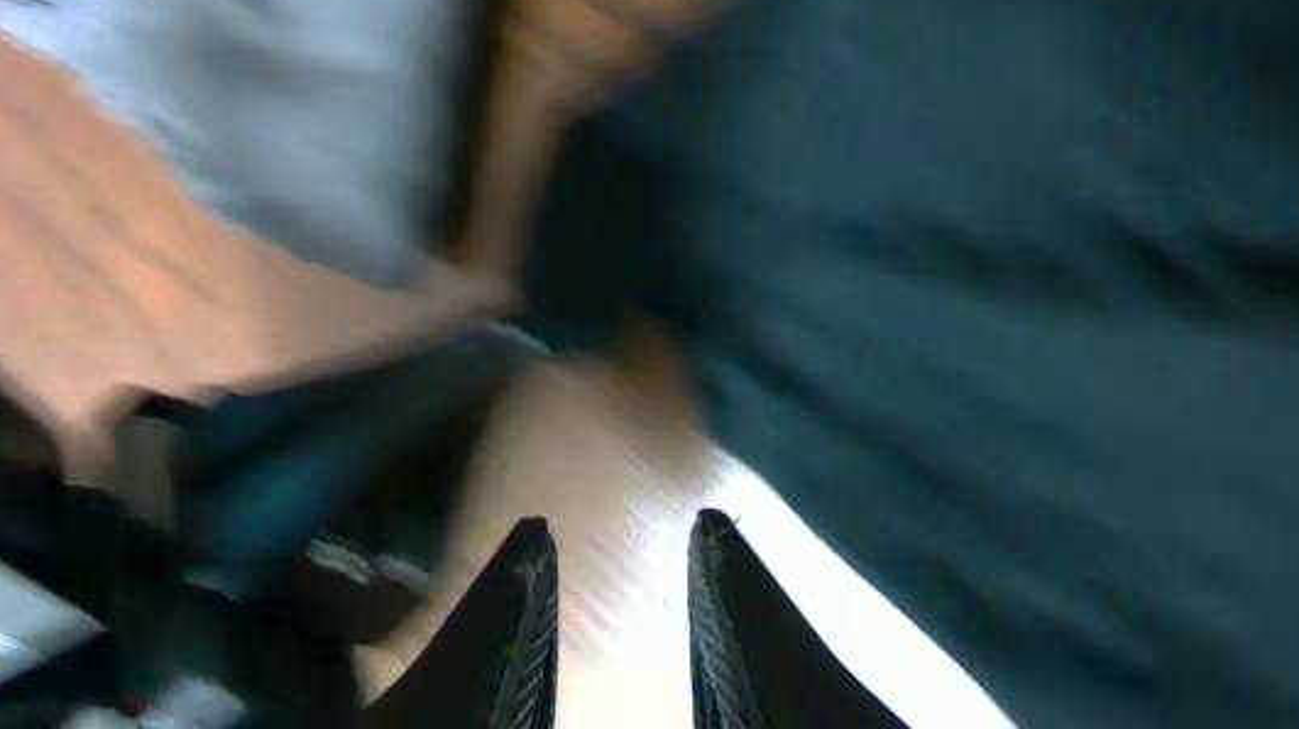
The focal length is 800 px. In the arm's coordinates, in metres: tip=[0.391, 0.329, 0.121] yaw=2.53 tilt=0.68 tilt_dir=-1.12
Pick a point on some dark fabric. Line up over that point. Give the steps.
Dark fabric: at (991, 201)
Spot straight below the gripper: (914, 376)
Error right in the picture ≈ 0.016 m
Error up in the picture ≈ 0.044 m
Picture right, in the arm's axes = (cos(yaw), sin(yaw)) = (cos(2.53), sin(2.53)) = (-0.819, 0.574)
Picture up, in the arm's axes = (-sin(yaw), cos(yaw)) = (-0.574, -0.819)
Move = error right × picture right + error up × picture up = 0.016 × (-0.819, 0.574) + 0.044 × (-0.574, -0.819) = (-0.038, -0.027) m
New position = tip + move = (0.391, 0.329) + (-0.038, -0.027) = (0.353, 0.302) m
Distance to move = √((-0.038)² + (-0.027)²) = 0.047 m
Lined up to begin with (within 0.02 m)? 0.047 ≥ 0.02, so no
